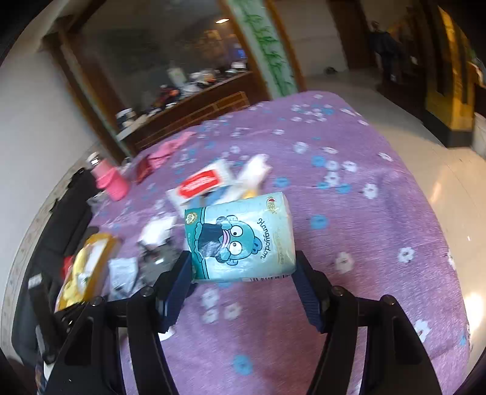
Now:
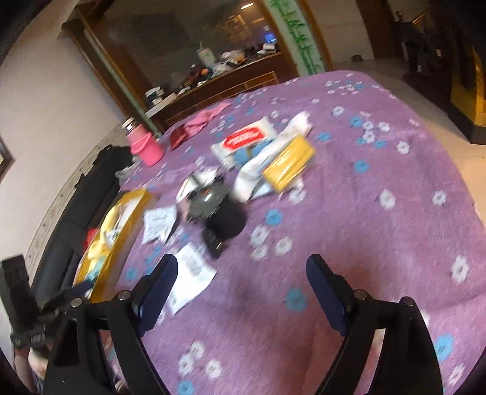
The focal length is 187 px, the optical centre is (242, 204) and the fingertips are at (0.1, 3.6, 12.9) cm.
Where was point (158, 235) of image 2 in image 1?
[123, 285]
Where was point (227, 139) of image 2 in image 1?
[183, 184]
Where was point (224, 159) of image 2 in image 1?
[180, 206]
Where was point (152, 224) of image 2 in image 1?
[117, 273]
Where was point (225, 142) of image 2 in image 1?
[181, 188]
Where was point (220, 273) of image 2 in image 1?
[178, 331]
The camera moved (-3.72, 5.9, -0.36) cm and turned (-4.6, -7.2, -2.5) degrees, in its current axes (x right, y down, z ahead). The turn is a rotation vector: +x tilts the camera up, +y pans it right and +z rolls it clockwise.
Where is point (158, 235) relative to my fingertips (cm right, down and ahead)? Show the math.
Match in image 1: (123, 285)
Lens distortion: too large to triangulate
Depth ≈ 29.6 cm
Right of the camera ≈ -14.4 cm
Down from the camera ≈ 5.3 cm
From the fingertips = (right, down, depth) - fingertips = (-14.4, 5.3, 29.6) - (0.1, 3.6, 12.9) = (-14.5, 1.7, 16.7) cm
Between the fingers? no
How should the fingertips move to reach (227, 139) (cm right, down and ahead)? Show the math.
Match in image 1: (183, 184)
Lens distortion: too large to triangulate
Depth ≈ 33.9 cm
Right of the camera ≈ -2.8 cm
Down from the camera ≈ -12.4 cm
From the fingertips = (right, down, depth) - fingertips = (-2.8, -12.4, 33.9) - (0.1, 3.6, 12.9) = (-2.9, -16.0, 21.0) cm
Between the fingers? no
